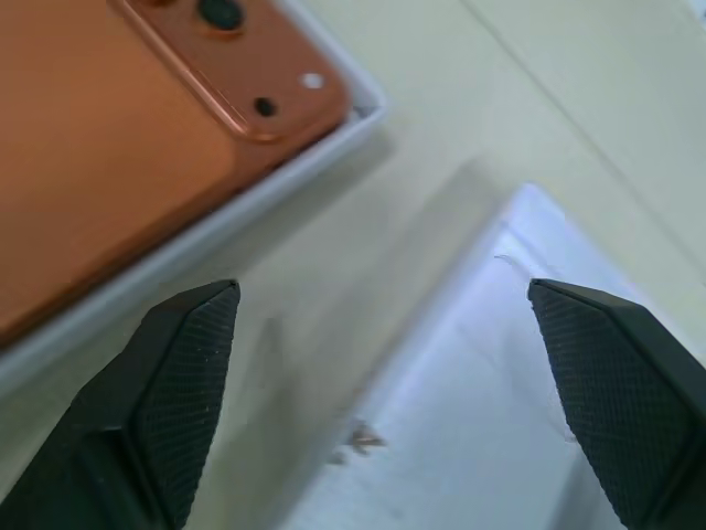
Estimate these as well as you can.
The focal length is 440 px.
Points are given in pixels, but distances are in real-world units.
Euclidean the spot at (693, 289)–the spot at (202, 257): 23.3 cm.
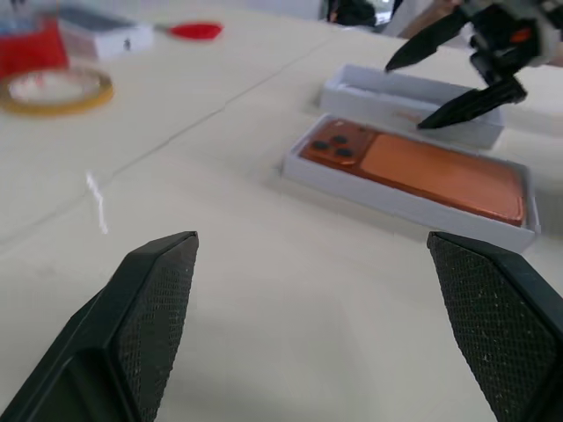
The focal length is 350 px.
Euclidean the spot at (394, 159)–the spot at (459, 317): 19.1 cm.
